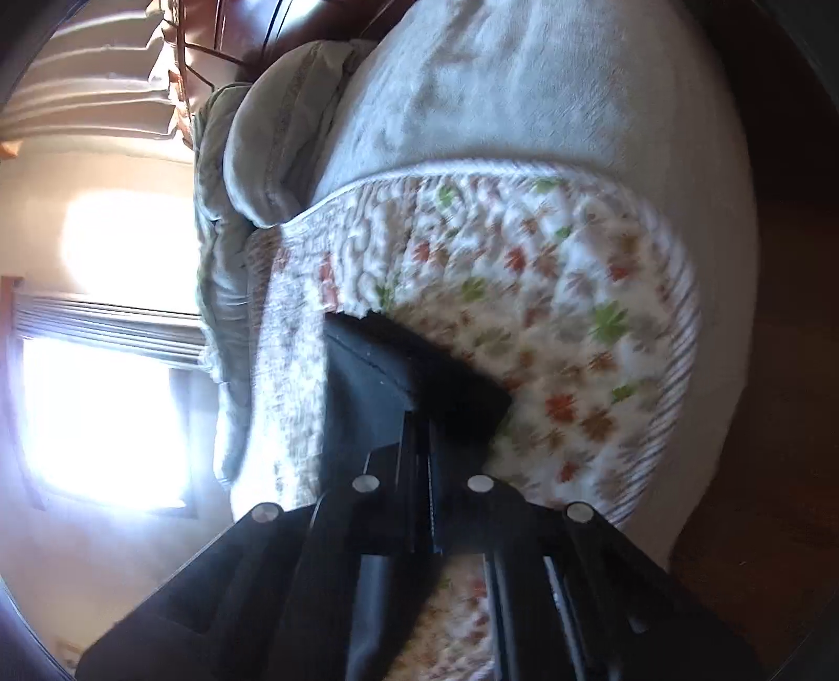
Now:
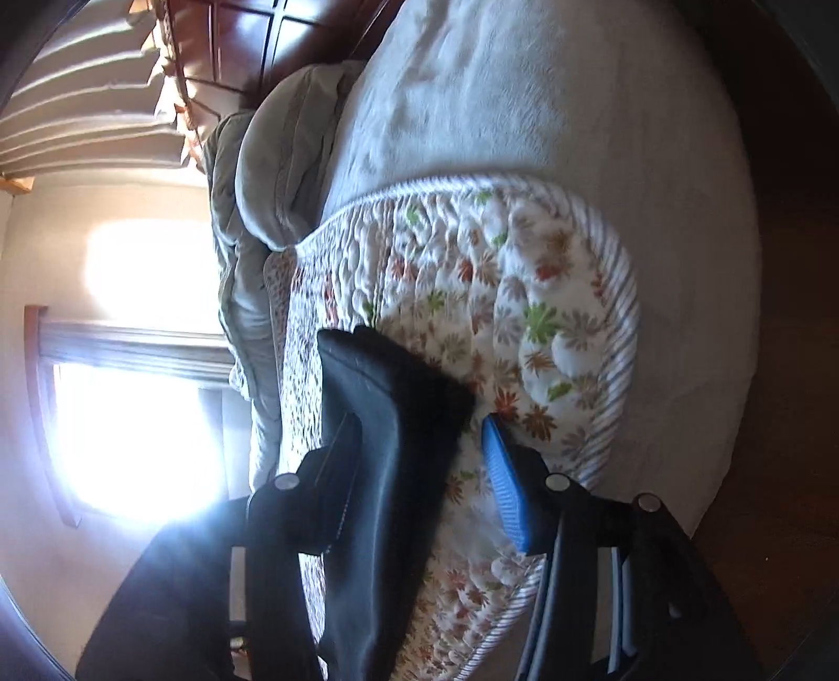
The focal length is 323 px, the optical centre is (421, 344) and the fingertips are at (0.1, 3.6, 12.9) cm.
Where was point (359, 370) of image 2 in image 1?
[370, 359]
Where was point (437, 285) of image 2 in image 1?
[476, 274]
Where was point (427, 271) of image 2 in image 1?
[462, 257]
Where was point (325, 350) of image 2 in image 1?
[331, 336]
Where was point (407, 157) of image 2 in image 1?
[436, 137]
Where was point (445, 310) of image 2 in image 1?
[485, 301]
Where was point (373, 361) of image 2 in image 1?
[389, 350]
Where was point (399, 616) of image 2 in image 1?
[403, 623]
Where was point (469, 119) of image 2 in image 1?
[519, 105]
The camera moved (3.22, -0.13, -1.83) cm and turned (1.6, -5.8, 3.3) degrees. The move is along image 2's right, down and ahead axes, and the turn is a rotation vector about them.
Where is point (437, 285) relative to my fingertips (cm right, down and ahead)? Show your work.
Same point in image 1: (476, 274)
Lens distortion: small
With the camera's turn undone = (476, 274) rotated by (-1.6, 5.8, -3.3) degrees = (506, 278)
Parallax in x = 506 - 437 = 69 px
Pixels from centre = 506 - 421 = 85 px
Depth = (focal length · move right - pixels from centre · move ahead) / parallax = (323 · 3.22 - 85 · (-1.83)) / 69 = (1040.06 - (-155.55)) / 69 = 1195.61 / 69 = 17.3 cm
Right of the camera = (x - centre x) · depth / focal length = (437 - 421) · 17.3 / 323 = 0.9 cm
Down from the camera = (y - centre y) · depth / focal length = (285 - 344) · 17.3 / 323 = -3.2 cm
Offset = (right, down, depth) - fingertips = (0.9, -3.2, 17.3) - (0.1, 3.6, 12.9) = (0.8, -6.8, 4.4) cm
Between the fingers? no
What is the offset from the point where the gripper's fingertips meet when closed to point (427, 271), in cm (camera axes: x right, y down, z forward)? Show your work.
Same point in image 1: (462, 257)
Lens distortion: small
With the camera's turn undone = (462, 257) rotated by (-1.6, 5.8, -3.3) degrees = (490, 262)
Parallax in x = 490 - 427 = 63 px
Pixels from centre = 490 - 421 = 69 px
Depth = (focal length · move right - pixels from centre · move ahead) / parallax = (323 · 3.22 - 69 · (-1.83)) / 63 = (1040.06 - (-126.27)) / 63 = 1166.33 / 63 = 18.5 cm
Right of the camera = (x - centre x) · depth / focal length = (427 - 421) · 18.5 / 323 = 0.3 cm
Down from the camera = (y - centre y) · depth / focal length = (271 - 344) · 18.5 / 323 = -4.2 cm
Offset = (right, down, depth) - fingertips = (0.3, -4.2, 18.5) - (0.1, 3.6, 12.9) = (0.2, -7.8, 5.6) cm
Between the fingers? no
